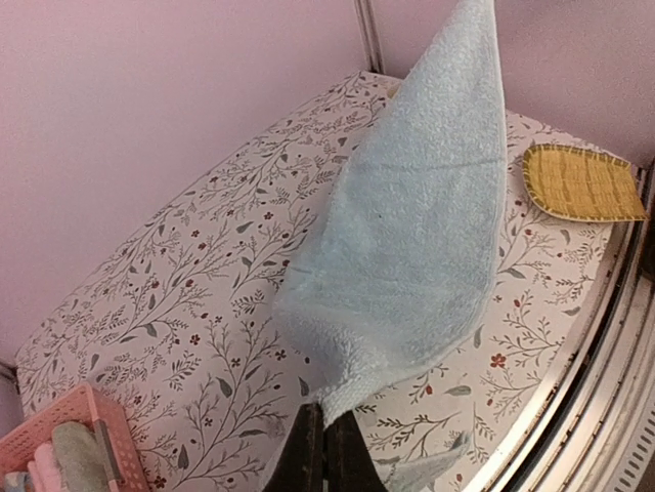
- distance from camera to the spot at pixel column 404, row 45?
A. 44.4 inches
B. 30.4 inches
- B
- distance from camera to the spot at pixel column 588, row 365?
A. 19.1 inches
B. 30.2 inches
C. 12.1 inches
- C
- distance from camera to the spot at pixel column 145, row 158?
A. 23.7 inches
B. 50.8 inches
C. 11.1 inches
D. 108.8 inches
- A
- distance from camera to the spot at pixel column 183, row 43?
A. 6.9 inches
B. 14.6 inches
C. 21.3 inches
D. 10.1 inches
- C
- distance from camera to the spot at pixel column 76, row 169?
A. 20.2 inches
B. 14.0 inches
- A
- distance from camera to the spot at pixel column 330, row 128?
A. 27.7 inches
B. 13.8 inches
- A
